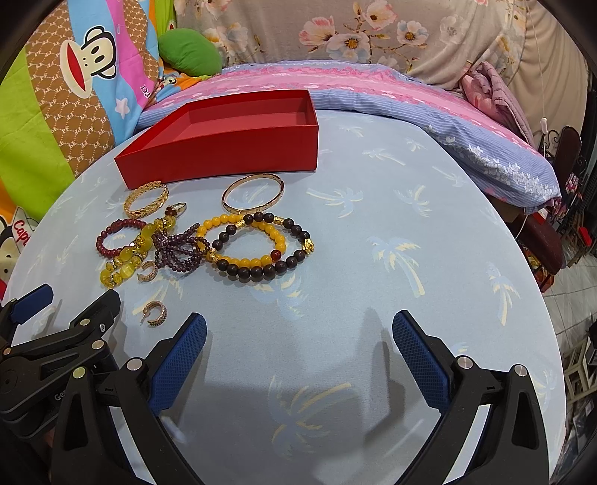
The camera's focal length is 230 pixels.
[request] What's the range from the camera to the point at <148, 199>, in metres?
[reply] It's 0.216 metres away.
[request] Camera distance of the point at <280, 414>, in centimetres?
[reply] Approximately 9.4 centimetres.
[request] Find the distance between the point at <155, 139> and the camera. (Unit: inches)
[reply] Close to 10.7 inches.
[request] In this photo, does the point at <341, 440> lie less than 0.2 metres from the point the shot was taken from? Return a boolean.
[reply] True
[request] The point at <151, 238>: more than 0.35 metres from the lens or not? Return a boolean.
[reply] False
